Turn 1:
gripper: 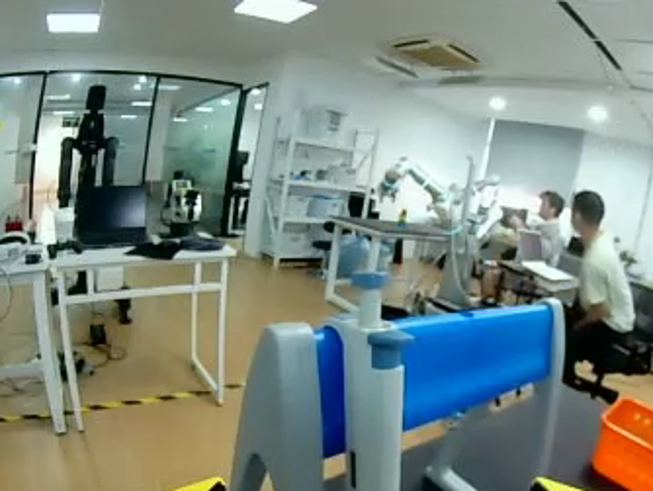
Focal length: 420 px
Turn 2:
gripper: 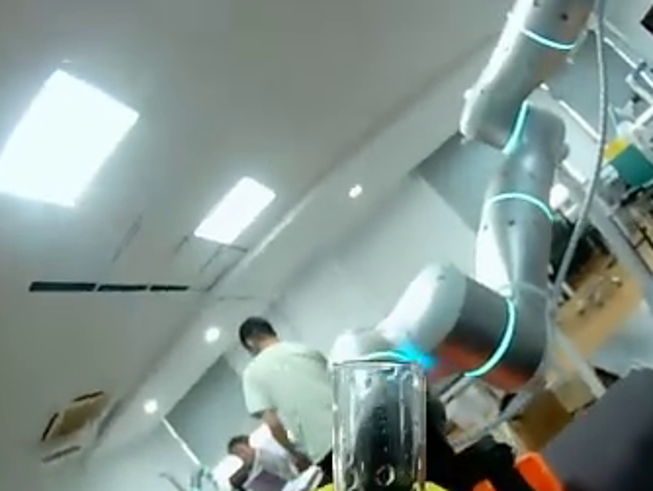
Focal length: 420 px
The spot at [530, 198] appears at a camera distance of 1.7 feet.
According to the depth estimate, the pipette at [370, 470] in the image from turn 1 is 0.6 feet from the camera.
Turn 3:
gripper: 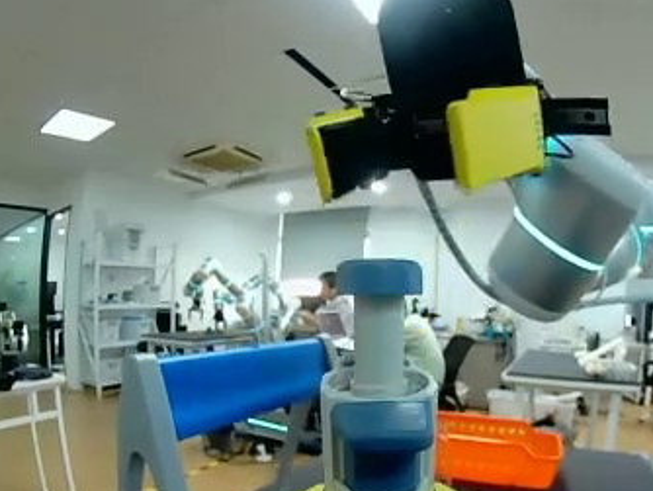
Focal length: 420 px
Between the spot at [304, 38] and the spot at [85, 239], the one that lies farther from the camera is the spot at [85, 239].
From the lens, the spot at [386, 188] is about 17.7 feet away.
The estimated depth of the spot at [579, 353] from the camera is 7.4 feet.
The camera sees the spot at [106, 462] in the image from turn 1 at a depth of 4.3 feet.
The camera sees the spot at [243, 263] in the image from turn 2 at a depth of 13.3 feet.
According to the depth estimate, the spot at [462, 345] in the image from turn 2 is 1.3 feet from the camera.
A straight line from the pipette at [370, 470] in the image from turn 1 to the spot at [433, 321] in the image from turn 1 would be 0.3 feet long.
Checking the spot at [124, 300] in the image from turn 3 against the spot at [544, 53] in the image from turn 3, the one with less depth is the spot at [544, 53] in the image from turn 3.
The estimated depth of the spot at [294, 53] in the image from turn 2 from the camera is 7.7 feet.
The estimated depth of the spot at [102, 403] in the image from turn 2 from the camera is 12.5 feet.
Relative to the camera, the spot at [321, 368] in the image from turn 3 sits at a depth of 1.6 feet.
